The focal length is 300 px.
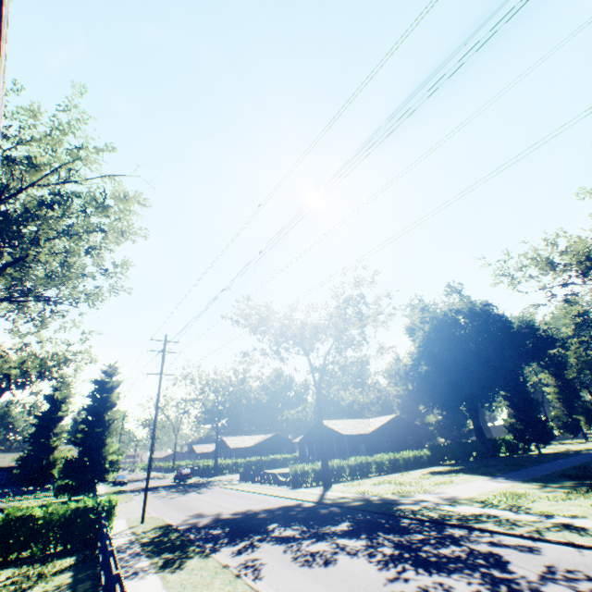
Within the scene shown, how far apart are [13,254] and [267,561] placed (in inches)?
1139

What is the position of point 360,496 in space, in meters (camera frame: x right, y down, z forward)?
(4.42, 13.75, 20.33)

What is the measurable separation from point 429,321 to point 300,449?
33420mm

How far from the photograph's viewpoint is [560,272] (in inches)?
1166

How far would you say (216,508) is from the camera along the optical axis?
69.0 ft

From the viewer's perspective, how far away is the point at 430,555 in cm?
949

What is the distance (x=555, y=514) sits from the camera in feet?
41.5

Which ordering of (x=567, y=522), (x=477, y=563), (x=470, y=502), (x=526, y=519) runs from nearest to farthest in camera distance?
(x=477, y=563)
(x=567, y=522)
(x=526, y=519)
(x=470, y=502)

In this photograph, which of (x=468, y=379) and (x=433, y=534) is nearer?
(x=433, y=534)

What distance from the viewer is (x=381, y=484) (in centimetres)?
2573

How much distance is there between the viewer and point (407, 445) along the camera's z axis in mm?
44125

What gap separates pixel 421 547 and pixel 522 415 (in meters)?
44.7

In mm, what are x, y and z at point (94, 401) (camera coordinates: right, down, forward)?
(-25764, 13563, 37906)

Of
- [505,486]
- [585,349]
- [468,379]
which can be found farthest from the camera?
[585,349]

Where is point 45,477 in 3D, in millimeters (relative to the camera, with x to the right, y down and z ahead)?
(-45198, 32833, 53469)

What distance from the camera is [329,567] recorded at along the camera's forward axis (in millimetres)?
9250

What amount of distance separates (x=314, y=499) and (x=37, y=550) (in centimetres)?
1494

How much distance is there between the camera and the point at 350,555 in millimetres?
10086

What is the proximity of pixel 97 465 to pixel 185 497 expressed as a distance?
593 inches

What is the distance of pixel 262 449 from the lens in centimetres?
6481

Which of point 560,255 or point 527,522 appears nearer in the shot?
point 527,522

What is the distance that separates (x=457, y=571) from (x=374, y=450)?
36105 millimetres
